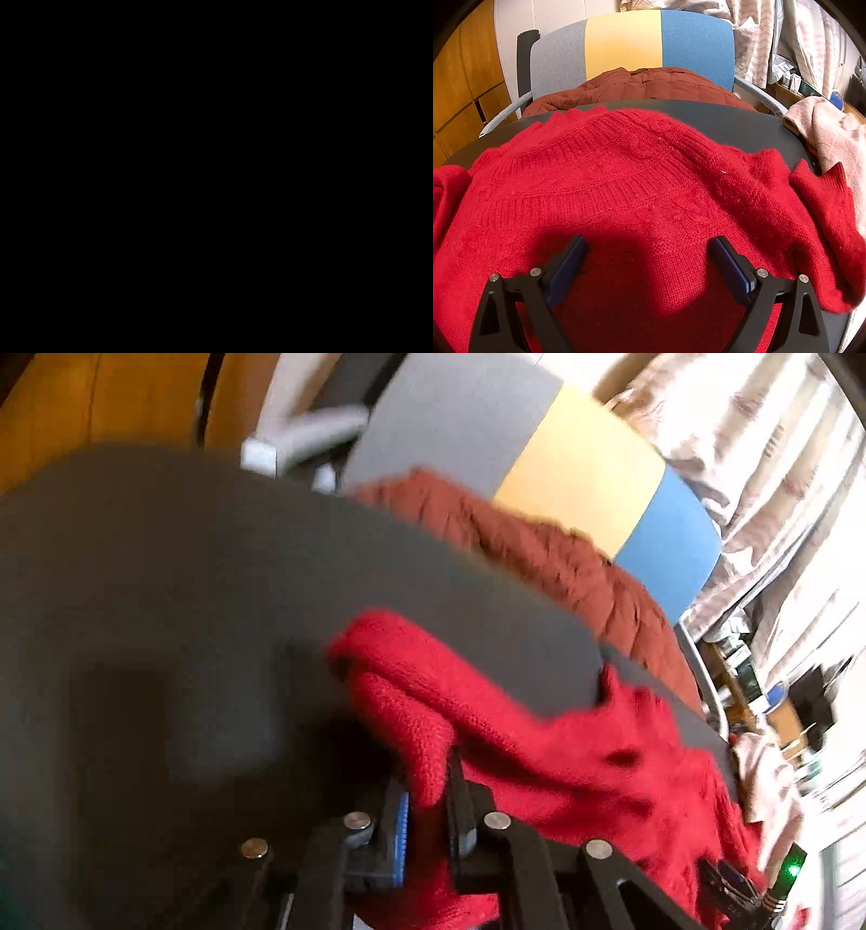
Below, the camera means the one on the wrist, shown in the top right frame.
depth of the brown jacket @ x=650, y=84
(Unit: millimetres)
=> 394
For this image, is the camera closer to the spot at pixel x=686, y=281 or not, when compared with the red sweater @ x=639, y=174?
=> yes
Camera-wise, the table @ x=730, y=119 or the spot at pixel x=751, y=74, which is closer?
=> table @ x=730, y=119
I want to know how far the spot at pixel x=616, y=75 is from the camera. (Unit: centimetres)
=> 46.3
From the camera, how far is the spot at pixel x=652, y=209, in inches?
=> 5.0
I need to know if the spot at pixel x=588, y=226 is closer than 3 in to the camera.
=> no
